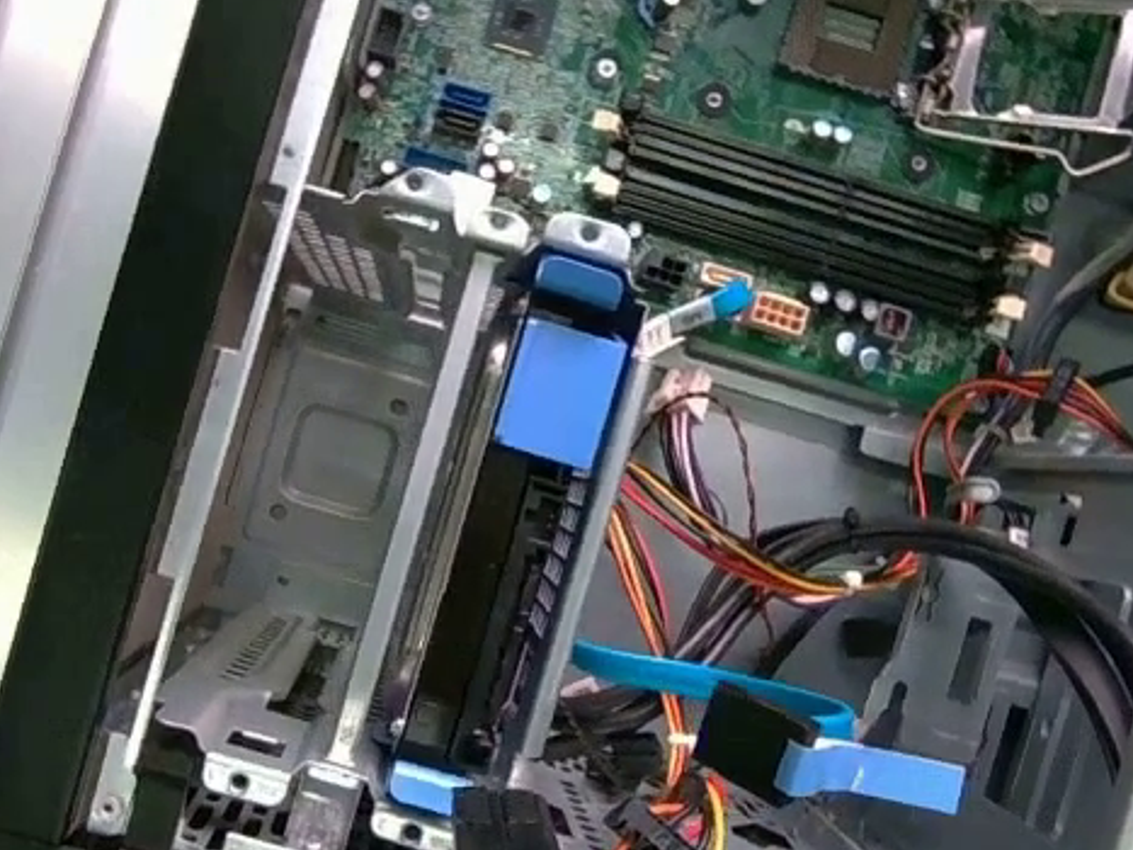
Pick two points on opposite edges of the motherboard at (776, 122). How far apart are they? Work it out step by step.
Physical span ≈ 25.8 cm
Opposite edges: (352, 99), (1132, 143)
Apparent span = sqrt((1132 - 352)^2 + (143 - 99)^2) = 781 px
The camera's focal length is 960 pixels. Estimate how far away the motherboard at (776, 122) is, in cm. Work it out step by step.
Depth = focal length * physical span / apparent span = 960 * 25.8 / 781 = 31.7 cm
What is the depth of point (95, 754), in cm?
17.9
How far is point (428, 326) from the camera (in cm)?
34.2
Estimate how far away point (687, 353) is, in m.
0.345
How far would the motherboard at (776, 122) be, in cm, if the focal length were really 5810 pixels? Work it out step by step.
Depth = focal length * physical span / apparent span = 5810 * 25.8 / 781 = 191.9 cm
